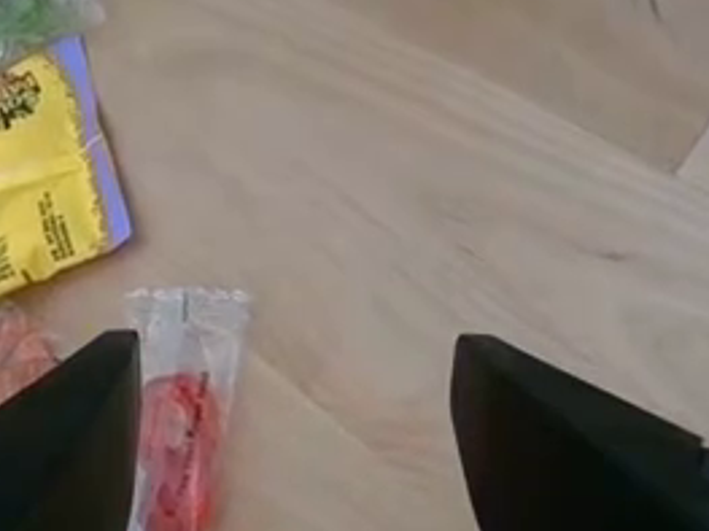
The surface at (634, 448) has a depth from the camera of 8 cm.
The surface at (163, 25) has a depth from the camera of 27 cm.
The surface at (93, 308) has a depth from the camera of 25 cm.
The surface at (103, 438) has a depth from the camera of 8 cm.
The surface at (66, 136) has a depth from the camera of 26 cm.
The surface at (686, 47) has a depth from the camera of 22 cm.
